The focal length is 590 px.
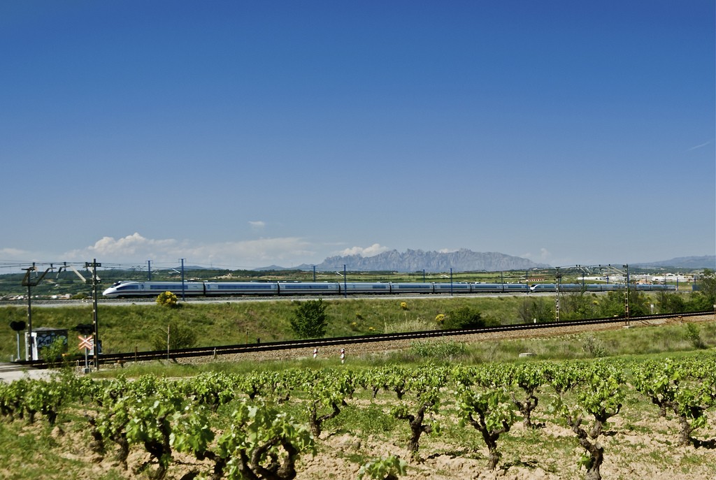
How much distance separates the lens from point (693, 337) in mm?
51062

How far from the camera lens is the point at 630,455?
51.9ft

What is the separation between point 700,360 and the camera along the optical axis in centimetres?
3341

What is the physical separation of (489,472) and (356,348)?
31.4m

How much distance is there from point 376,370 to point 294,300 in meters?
45.1

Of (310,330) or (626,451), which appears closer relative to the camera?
(626,451)

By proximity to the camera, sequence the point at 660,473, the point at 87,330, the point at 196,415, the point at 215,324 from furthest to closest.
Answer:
the point at 215,324
the point at 87,330
the point at 660,473
the point at 196,415

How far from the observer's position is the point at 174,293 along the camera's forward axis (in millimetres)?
74375

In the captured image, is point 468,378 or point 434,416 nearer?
point 434,416

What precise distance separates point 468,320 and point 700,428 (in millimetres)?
44390

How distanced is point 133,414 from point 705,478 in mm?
13223

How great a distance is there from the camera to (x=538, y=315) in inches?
3127

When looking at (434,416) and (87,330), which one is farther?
(87,330)

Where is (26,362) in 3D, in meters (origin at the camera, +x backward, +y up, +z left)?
(-37.88, -7.90, 21.25)

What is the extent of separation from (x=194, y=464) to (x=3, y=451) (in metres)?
4.69

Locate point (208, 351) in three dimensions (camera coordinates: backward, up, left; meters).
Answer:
(-41.12, -7.75, 10.41)

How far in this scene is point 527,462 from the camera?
599 inches

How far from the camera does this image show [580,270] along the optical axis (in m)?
67.9

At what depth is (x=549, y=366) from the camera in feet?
87.1

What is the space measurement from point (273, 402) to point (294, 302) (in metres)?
48.1

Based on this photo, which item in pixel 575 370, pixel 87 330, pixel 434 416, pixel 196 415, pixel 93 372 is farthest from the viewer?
pixel 87 330

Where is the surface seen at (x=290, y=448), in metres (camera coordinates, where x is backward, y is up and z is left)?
(-10.12, -3.58, 1.16)

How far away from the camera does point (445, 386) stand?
27.0m
